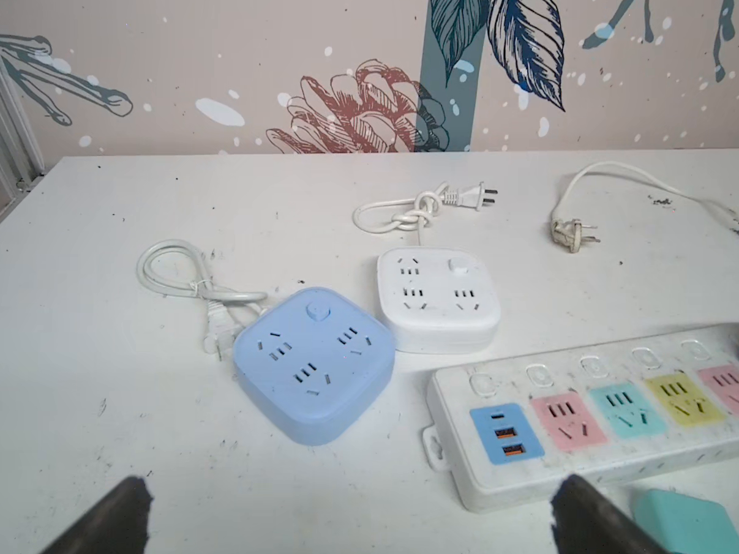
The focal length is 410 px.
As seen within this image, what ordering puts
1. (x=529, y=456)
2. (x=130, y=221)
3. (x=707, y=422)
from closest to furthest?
(x=529, y=456) < (x=707, y=422) < (x=130, y=221)

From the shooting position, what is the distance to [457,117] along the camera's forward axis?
0.611 m

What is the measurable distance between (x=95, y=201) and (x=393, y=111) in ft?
1.319

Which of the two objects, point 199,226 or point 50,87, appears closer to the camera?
point 199,226

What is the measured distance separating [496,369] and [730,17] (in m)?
0.641

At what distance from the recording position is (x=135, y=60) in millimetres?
500

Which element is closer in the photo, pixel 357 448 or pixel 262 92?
pixel 357 448

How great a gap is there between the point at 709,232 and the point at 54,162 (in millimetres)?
839

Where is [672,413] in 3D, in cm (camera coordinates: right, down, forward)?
(19.0, 8.0, 27.4)

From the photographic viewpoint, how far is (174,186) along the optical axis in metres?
0.494

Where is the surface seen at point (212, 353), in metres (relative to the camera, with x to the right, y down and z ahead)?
(-0.123, 0.055, 0.319)

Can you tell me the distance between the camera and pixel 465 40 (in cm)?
55.1

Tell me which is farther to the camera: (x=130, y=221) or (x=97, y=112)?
(x=97, y=112)

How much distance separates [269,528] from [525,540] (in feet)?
0.476

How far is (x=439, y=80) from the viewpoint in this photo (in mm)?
576

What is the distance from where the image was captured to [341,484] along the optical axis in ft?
0.845

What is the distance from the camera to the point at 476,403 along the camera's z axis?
0.885 ft

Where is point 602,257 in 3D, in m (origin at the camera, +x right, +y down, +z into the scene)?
(0.241, -0.020, 0.443)

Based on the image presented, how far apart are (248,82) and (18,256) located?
326 millimetres

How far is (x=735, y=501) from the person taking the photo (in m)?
0.270

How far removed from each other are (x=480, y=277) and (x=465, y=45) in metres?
0.354

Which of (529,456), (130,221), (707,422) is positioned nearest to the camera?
(529,456)

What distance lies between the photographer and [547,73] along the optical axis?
23.37 inches
